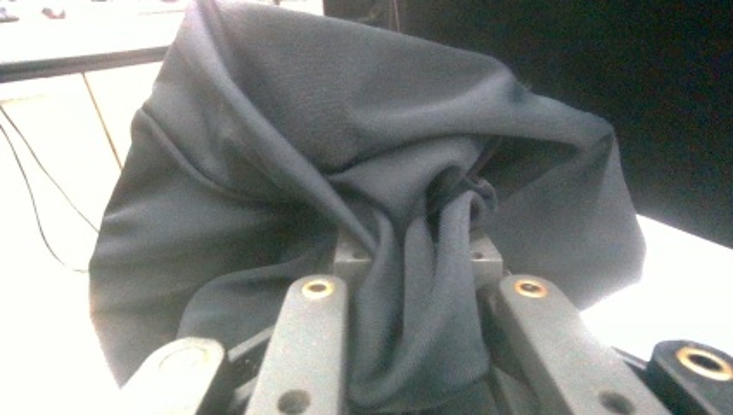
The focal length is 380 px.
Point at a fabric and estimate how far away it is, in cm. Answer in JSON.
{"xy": [322, 125], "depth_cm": 9.0}
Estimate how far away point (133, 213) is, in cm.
10.2
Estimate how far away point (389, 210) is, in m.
0.086
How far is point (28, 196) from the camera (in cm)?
107.1
